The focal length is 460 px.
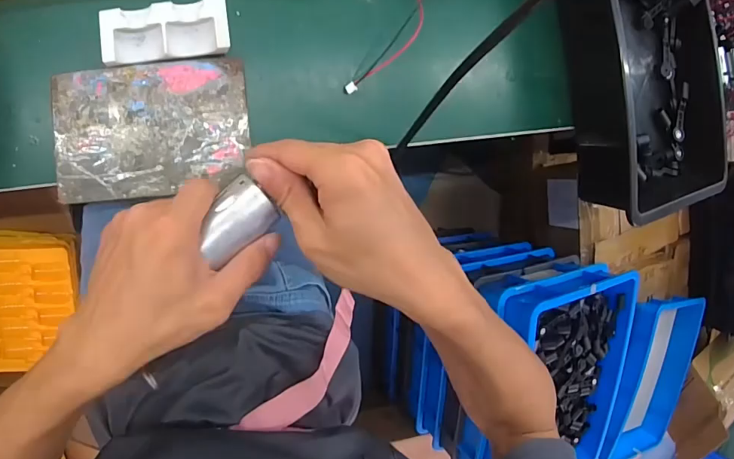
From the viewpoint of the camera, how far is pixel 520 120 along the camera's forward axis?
1.450 feet

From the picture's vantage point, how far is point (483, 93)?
1.381 feet

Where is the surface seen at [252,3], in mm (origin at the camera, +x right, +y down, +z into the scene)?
(-84, -176, 322)

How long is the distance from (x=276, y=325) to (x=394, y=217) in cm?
26.8

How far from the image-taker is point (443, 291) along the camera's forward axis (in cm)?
25.2

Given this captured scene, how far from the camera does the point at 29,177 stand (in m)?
0.278

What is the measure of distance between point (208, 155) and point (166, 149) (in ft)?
0.103

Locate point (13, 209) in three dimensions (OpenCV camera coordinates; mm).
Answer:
(-685, -18, 714)

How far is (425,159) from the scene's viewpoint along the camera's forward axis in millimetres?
1305

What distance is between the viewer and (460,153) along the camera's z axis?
125.1 centimetres

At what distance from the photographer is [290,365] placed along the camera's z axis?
45.5 centimetres

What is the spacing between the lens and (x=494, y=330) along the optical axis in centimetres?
28.3

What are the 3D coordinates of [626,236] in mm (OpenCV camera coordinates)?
(579, 33, 907)

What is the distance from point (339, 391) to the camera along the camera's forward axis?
0.480 m
